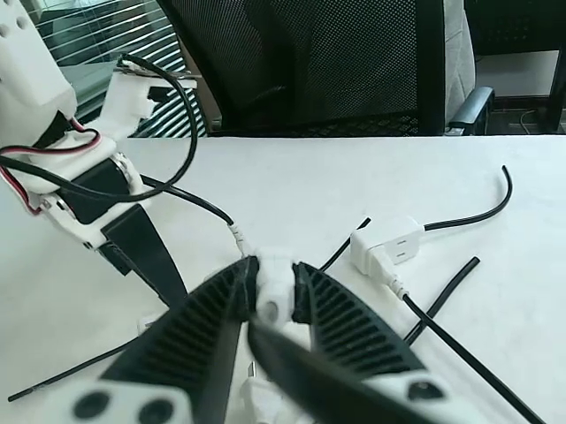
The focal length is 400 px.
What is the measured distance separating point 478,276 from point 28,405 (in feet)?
0.984

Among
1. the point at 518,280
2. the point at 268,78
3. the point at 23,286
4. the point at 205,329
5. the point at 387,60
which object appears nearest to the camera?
the point at 205,329

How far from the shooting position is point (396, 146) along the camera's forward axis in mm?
442

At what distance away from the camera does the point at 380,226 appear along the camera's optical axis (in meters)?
0.288

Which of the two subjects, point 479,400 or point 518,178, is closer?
point 479,400

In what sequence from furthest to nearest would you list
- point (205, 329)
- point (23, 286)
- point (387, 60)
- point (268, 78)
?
point (268, 78)
point (387, 60)
point (23, 286)
point (205, 329)

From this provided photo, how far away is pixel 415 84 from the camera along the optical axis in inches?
23.65

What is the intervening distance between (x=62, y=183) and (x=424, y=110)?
0.560 m

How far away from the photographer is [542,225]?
0.308 meters

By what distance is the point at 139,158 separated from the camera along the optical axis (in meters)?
0.503

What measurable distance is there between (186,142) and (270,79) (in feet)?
0.811

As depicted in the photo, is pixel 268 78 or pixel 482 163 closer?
pixel 482 163

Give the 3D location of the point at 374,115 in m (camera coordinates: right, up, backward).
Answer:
(0.139, 0.161, -0.660)

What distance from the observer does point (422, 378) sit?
0.080 meters

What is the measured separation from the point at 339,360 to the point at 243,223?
28.0 cm

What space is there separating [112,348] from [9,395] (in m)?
0.066

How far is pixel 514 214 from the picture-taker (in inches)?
12.72

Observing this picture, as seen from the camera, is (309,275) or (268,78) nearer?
(309,275)

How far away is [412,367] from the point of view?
3.33 inches

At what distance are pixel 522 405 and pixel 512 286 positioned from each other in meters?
0.090

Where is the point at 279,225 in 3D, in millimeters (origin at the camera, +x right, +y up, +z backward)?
(-9, -12, -352)

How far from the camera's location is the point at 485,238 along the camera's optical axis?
1.002ft

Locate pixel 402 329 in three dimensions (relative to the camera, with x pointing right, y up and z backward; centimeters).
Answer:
(7.0, -7.3, -25.0)
